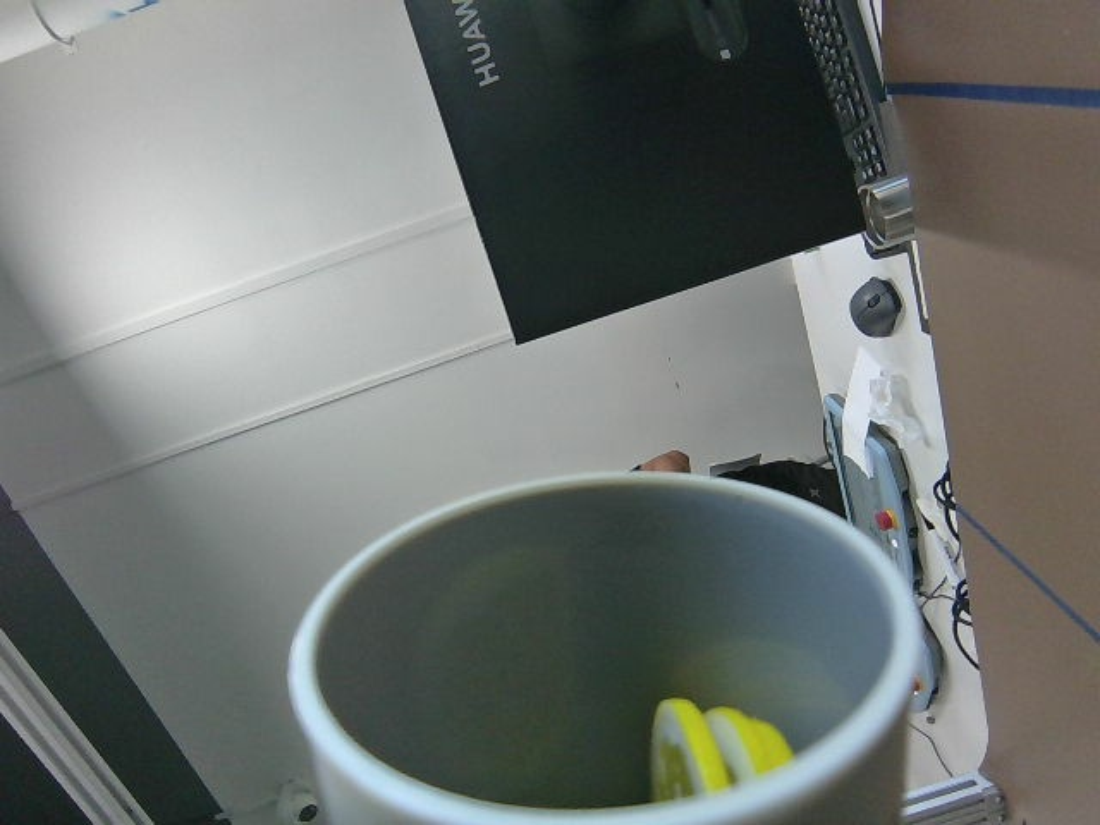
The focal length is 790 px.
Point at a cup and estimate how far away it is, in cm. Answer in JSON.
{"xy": [487, 660], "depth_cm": 13.5}
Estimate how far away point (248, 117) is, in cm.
244.9
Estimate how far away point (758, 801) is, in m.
0.079
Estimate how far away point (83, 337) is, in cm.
263.2
